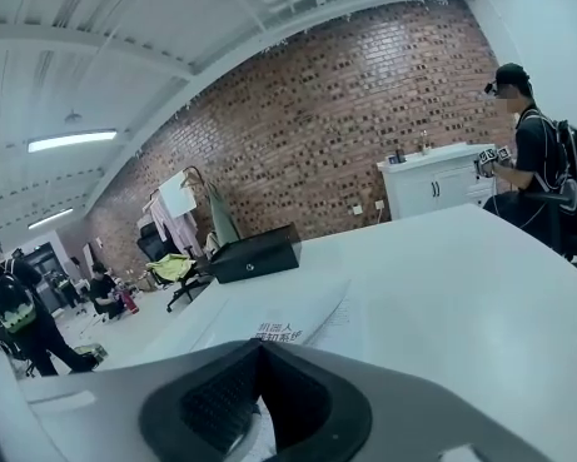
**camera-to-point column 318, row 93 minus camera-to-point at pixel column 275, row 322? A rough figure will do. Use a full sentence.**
The distance from the camera to point column 318, row 93 exceeds that to the point at pixel column 275, row 322 by 1.5 m.

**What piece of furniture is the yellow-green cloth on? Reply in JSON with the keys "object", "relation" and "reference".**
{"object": "yellow-green cloth", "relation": "on", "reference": "office chair"}

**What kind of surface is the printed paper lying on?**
A white tabletop

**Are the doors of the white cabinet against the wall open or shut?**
Shut

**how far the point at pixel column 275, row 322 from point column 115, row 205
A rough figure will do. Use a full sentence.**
The point at pixel column 275, row 322 and point column 115, row 205 sit about 4.7 m from each other.

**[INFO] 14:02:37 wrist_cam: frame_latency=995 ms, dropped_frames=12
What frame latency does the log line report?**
995 ms

